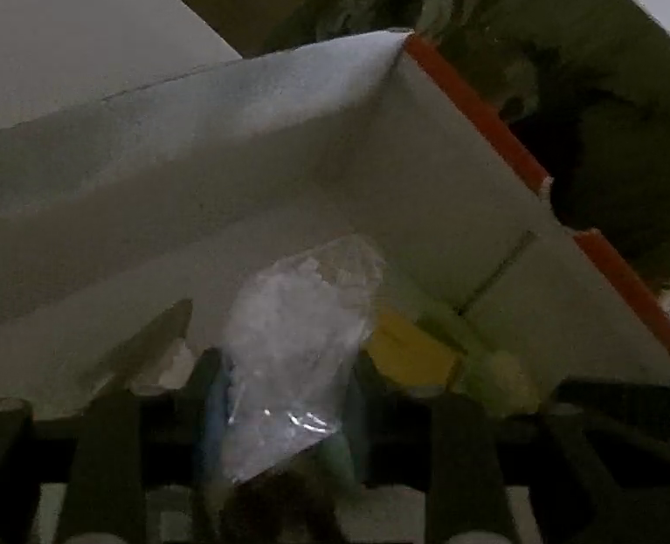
distance from camera to pixel <593, 451>? In mm, please. A rough figure will do. Number only.
Answer: 82
Pixel <309, 197> or pixel <646, 354>, farther from camera?
Answer: pixel <309, 197>
Work out how far pixel <306, 222> is from the camera's viewpoint. In mm, please. A rough figure will do. Number only.
Answer: 310
between pixel <48, 398> and pixel <427, 244> which is further from camera
Answer: pixel <427, 244>
Is the gap between the camera and pixel <264, 253> smaller than 200mm? True or false?
Answer: false
